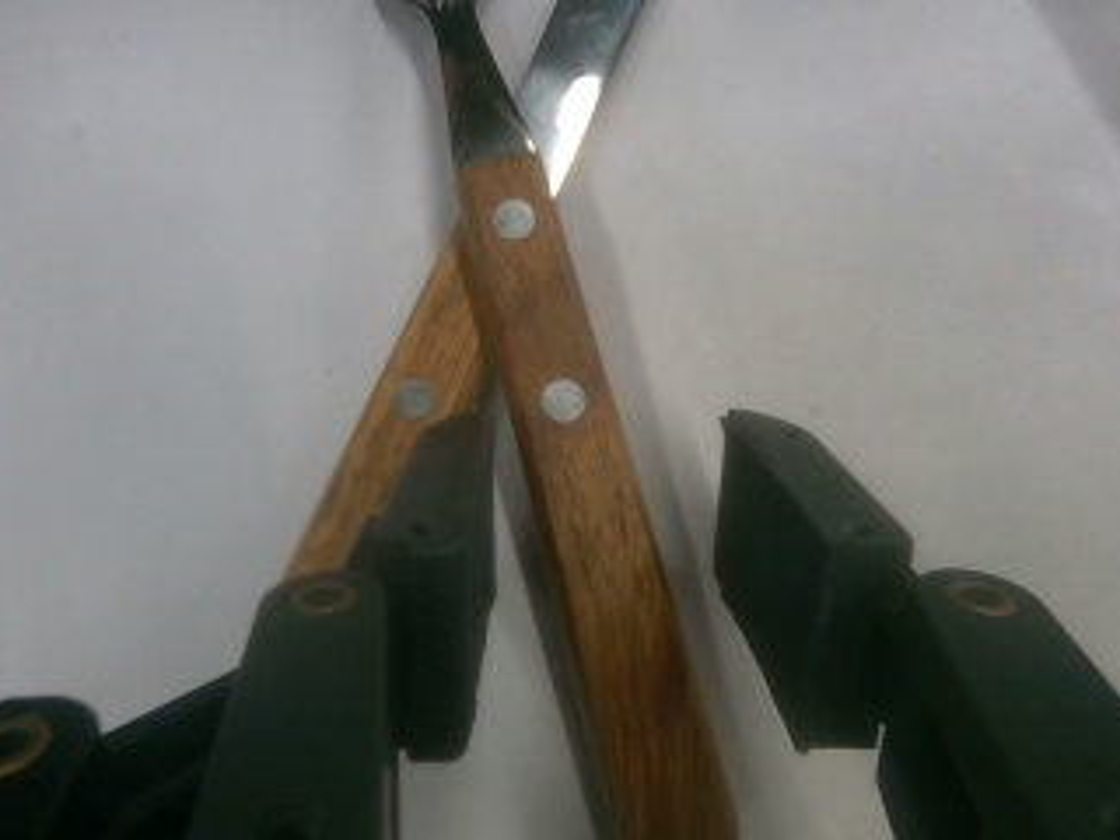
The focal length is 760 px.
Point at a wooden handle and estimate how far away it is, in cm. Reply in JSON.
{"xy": [649, 736], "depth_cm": 9.6}
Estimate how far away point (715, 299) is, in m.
0.126
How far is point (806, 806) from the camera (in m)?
0.105
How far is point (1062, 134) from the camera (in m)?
0.134
